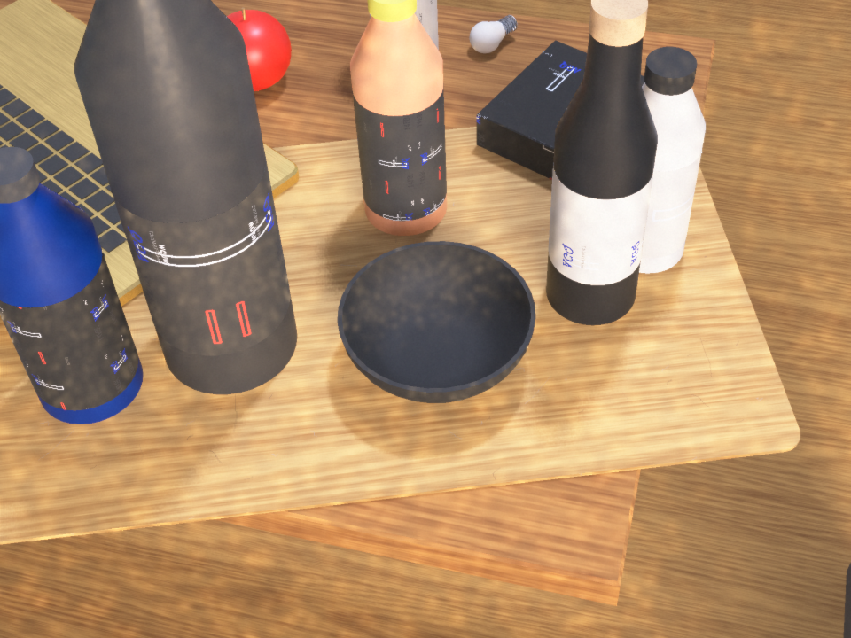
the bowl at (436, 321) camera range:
81 cm
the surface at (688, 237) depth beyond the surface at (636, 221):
11 cm
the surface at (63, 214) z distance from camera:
68 cm
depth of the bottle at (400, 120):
79 cm
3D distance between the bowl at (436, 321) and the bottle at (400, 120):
13 cm
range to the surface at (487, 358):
79 cm
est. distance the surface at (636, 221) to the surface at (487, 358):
13 cm
